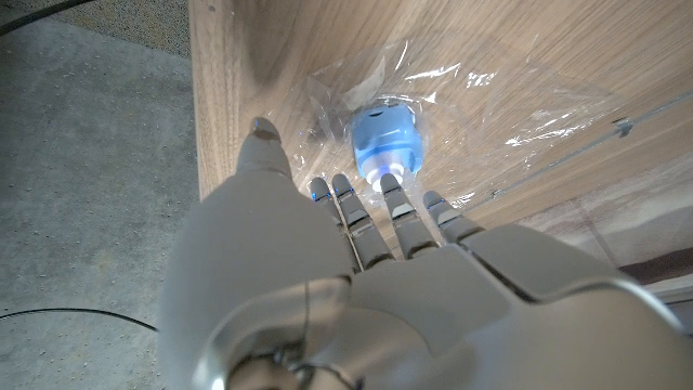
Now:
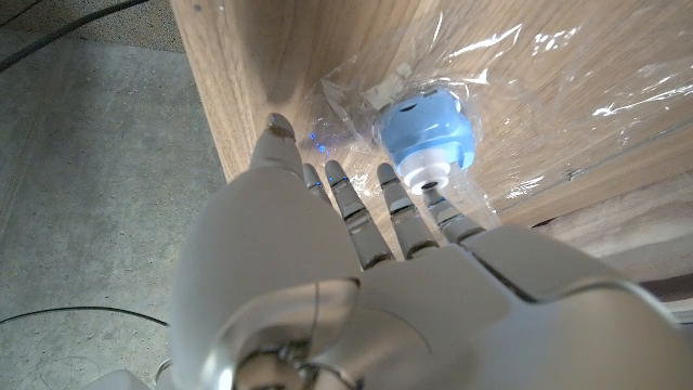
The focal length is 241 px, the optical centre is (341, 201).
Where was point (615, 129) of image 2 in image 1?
[521, 158]
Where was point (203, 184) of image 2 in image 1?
[148, 184]
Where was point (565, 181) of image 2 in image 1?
[490, 199]
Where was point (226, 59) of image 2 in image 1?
[227, 53]
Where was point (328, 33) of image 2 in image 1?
[317, 47]
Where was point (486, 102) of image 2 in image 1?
[433, 120]
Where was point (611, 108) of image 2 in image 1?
[517, 140]
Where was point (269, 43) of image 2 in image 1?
[267, 47]
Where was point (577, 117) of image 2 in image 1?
[495, 144]
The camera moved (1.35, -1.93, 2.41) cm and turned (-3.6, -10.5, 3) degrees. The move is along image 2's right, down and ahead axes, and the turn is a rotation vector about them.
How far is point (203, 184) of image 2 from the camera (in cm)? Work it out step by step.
In image 1: (148, 184)
Lens distortion: small
Corrected for the turn = (148, 184) rotated by (3.6, 10.5, -3) degrees = (210, 179)
Disparity in x = 210 - 203 = 7 px, too small to triangulate
Estimated depth ≈ 82.9 cm
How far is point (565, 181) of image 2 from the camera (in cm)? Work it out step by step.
In image 1: (490, 199)
Lens distortion: small
Corrected for the turn = (490, 199) rotated by (3.6, 10.5, -3) degrees = (560, 172)
Disparity in y = 172 - 181 = -9 px, too small to triangulate
Estimated depth ≈ 37.4 cm
